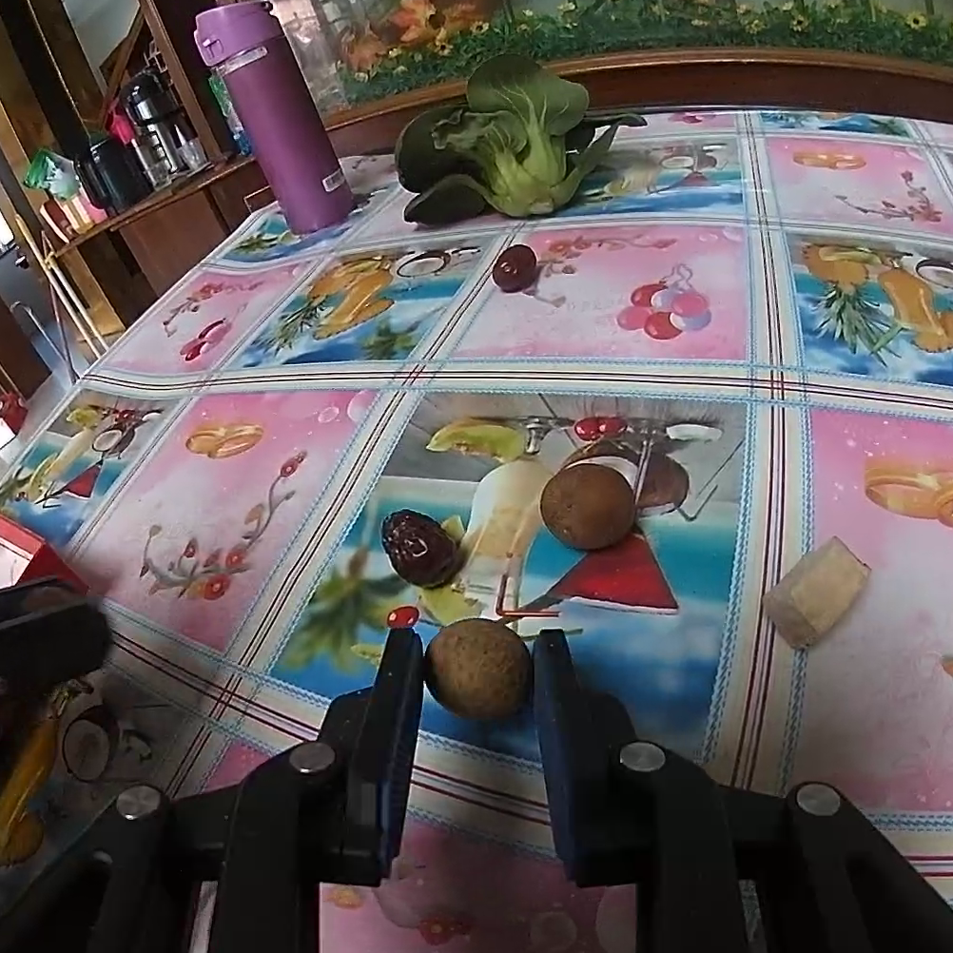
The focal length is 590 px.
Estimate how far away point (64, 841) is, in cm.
13.2
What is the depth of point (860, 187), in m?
0.272
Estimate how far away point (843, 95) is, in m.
0.741
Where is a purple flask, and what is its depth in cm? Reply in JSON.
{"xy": [284, 127], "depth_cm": 38.2}
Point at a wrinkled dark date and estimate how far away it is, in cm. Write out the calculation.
Location: (419, 549)
Endpoints: (388, 516), (447, 581)
Span in the image = √((447 - 388)² + (581 - 516)²) = 88 px
True span ≈ 2.6 cm
Distance from the camera = focal length · true span / span in the image = 590 · 2.6 / 88 = 17.4 cm
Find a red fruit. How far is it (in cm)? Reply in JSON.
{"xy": [515, 268], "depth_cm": 26.6}
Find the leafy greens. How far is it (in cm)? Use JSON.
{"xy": [513, 137], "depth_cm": 29.3}
